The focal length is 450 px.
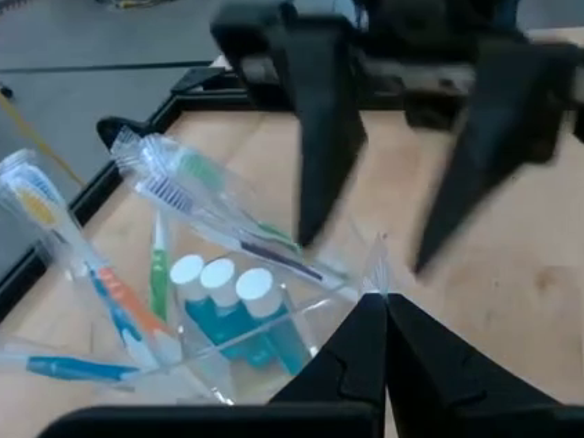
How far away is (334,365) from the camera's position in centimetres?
6.9

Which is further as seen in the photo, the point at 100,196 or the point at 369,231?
the point at 100,196

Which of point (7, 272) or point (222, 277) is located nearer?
point (222, 277)

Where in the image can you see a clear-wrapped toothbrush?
(256, 243)

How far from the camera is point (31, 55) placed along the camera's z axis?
363.0 centimetres

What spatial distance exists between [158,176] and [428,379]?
205 millimetres

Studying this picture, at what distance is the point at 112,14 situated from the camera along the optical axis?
151.82 inches

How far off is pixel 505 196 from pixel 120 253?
374 mm

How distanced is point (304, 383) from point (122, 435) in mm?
31

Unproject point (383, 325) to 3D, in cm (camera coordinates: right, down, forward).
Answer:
(1.8, 2.0, 8.4)

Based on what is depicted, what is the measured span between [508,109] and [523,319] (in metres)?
0.213

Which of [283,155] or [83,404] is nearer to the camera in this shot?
[83,404]

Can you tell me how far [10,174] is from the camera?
0.845ft

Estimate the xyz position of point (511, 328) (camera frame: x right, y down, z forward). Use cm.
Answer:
(15.2, 7.5, 29.3)

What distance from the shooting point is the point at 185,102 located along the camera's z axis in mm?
629

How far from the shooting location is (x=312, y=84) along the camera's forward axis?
0.167 m

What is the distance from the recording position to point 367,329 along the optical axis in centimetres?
8.3

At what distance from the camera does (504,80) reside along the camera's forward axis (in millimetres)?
135
